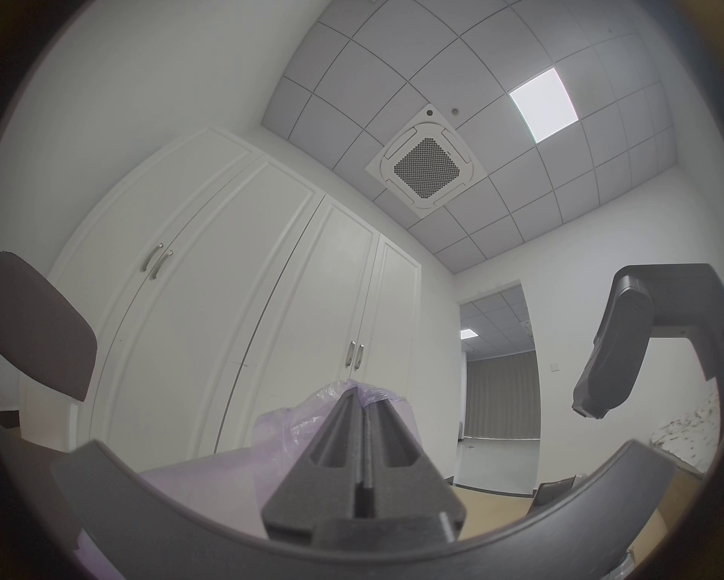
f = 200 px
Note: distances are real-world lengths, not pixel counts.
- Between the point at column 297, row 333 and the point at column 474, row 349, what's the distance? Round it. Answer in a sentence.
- A string stretched from the point at column 297, row 333 to the point at column 474, row 349 would measure 6.6 m.
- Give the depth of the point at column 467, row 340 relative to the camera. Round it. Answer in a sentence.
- The z-distance from the camera to the point at column 467, row 340 is 5.2 m.
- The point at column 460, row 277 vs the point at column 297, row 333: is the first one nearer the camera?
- Nope
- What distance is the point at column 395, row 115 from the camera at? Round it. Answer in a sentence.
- Relative to the camera, the point at column 395, row 115 sits at a depth of 1.4 m.
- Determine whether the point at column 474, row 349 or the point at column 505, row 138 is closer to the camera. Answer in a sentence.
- Measured from the camera, the closer of the point at column 474, row 349 and the point at column 505, row 138 is the point at column 505, row 138.
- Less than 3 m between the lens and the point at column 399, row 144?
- Yep
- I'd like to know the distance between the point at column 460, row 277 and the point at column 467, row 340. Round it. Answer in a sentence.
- In the real scene, the point at column 460, row 277 and the point at column 467, row 340 are separated by 3.2 m, point to point.
